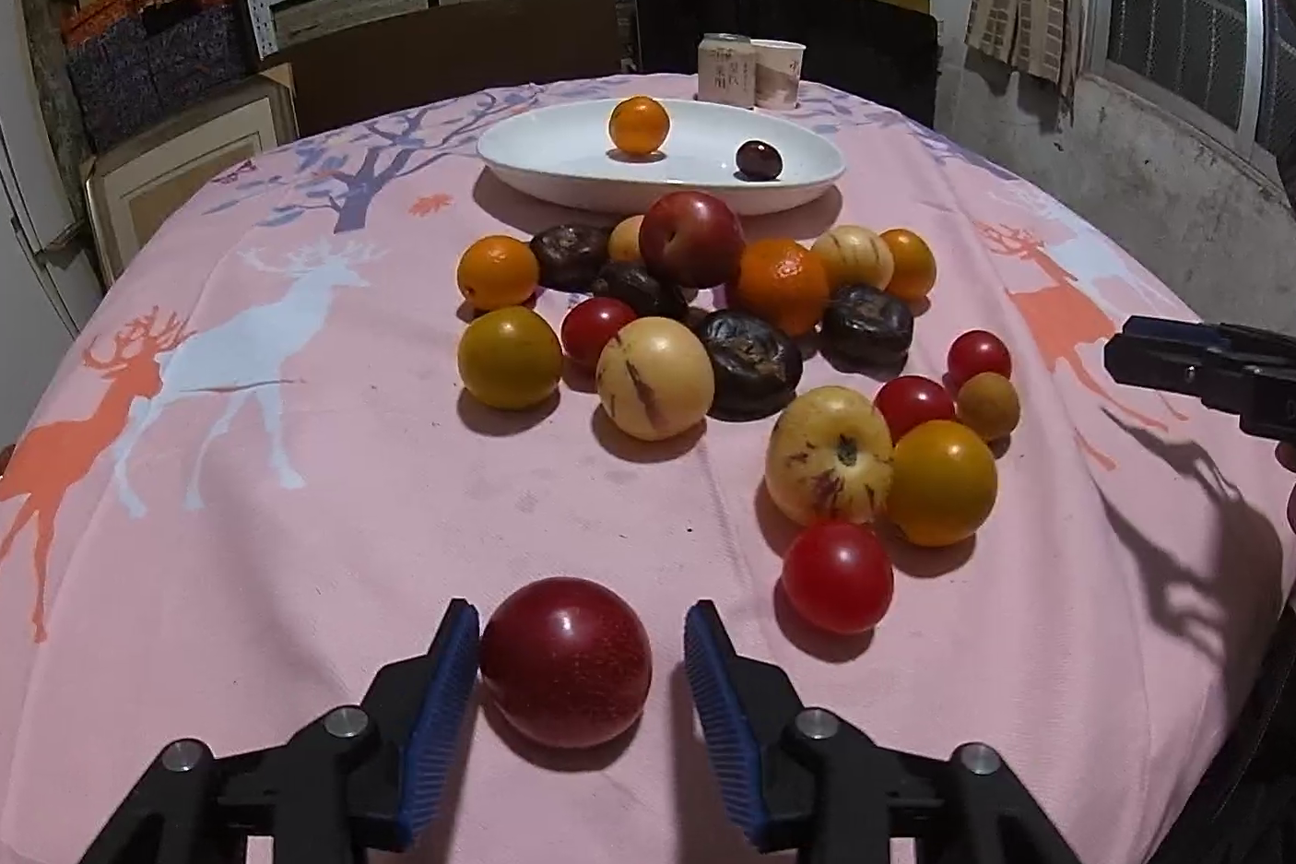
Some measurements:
[request] is the dark red fruit at (565, 649) thinner than 3 in across
Return a boolean.
[reply] true
[request] which one closer to camera, the can or the orange at (780, 278)?
[reply] the orange
[request] Is it the white plate or the paper cup that's farther from the camera?
[reply] the paper cup
